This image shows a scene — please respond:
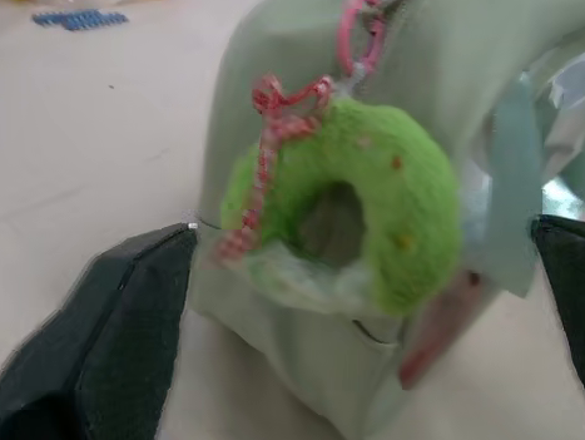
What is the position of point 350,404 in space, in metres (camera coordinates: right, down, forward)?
(0.019, 0.061, 0.164)

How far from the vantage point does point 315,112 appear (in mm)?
111

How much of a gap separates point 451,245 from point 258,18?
0.086 metres

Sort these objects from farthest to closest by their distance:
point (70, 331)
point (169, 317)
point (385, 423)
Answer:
1. point (385, 423)
2. point (169, 317)
3. point (70, 331)

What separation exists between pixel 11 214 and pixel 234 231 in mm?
190

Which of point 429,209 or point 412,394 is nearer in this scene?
point 429,209

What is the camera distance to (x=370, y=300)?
0.111 m

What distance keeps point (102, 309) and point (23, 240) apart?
209mm

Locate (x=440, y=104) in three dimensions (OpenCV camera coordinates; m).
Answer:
(0.033, -0.026, 0.108)

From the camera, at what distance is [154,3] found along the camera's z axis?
0.566 meters

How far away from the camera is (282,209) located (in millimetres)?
121

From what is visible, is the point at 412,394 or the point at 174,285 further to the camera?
the point at 412,394

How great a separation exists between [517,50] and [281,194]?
0.068m

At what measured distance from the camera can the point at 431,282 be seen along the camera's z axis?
103 mm

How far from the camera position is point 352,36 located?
0.126 meters

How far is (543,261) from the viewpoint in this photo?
0.096 m

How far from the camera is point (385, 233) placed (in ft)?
0.339

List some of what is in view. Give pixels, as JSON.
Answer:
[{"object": "green plush keychain", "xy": [347, 203]}]
